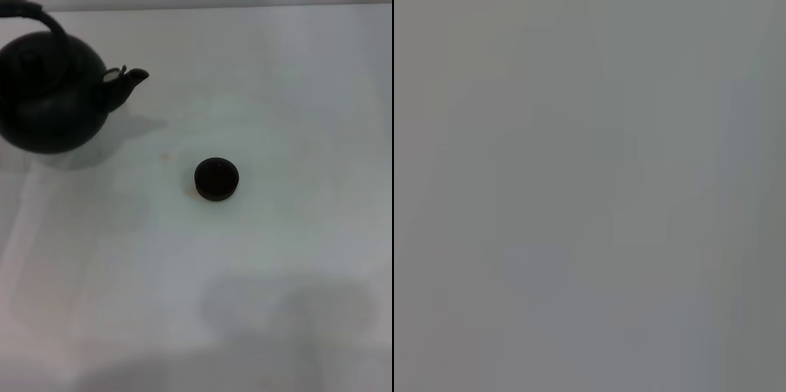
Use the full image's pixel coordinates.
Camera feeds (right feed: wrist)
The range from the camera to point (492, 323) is 345 millimeters.
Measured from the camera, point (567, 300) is 352 millimeters away.
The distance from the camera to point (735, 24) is 374 millimeters.
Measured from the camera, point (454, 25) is 339 millimeters away.
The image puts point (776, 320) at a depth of 367 millimeters.
